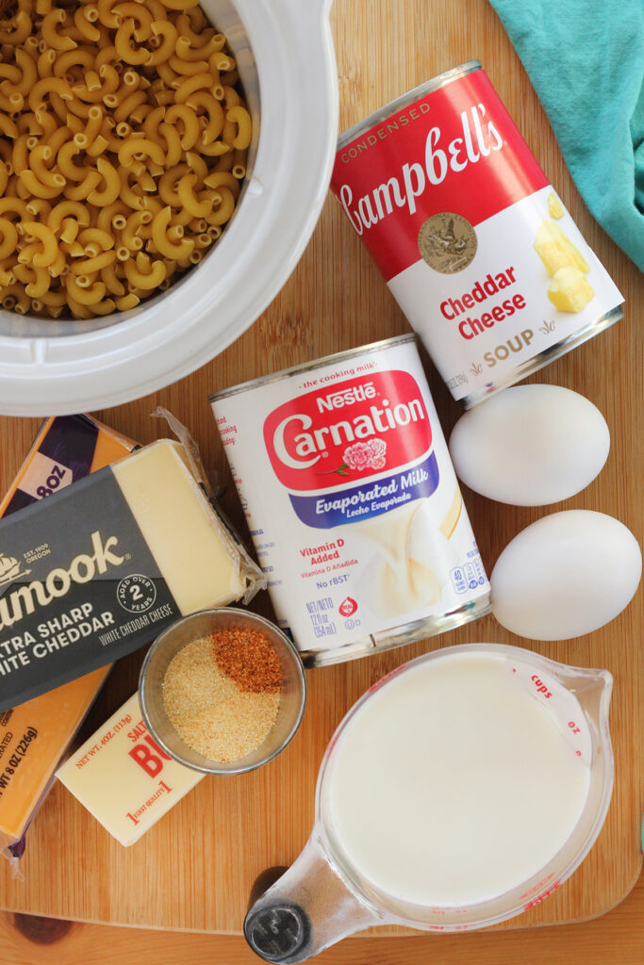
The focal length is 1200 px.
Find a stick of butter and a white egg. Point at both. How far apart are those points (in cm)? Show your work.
Stick of butter: pixel (125, 775), depth ≈ 43.6 cm
White egg: pixel (530, 445), depth ≈ 41.2 cm
Gap across the image ≈ 18.5 cm
Depth gap = 43.6 − 41.2 = 2.4 cm
Distance = √(gap across the image² + depth gap²) = √(18.5² + 2.4²) = 18.7 cm
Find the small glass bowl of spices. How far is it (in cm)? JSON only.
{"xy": [222, 690], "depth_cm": 43.2}
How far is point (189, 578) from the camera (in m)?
0.415
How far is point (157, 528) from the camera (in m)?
0.416
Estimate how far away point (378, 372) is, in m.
0.395
